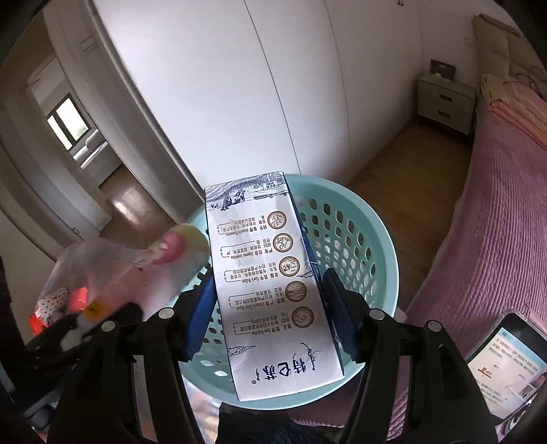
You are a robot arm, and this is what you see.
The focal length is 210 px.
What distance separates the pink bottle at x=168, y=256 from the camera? approximately 14.6 cm
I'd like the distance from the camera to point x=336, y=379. approximately 7.5 cm
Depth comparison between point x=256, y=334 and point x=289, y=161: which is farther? point x=289, y=161
